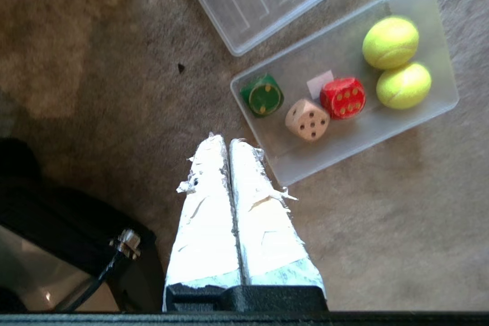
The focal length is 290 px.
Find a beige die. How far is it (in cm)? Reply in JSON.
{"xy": [308, 117], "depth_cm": 42.3}
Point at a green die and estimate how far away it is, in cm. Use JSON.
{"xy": [261, 94], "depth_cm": 41.1}
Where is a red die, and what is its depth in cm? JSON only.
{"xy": [342, 95], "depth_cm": 41.2}
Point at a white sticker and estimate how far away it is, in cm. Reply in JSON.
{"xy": [316, 83], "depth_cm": 45.3}
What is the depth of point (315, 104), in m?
0.432
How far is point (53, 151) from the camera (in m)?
0.512
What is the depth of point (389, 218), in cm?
55.4
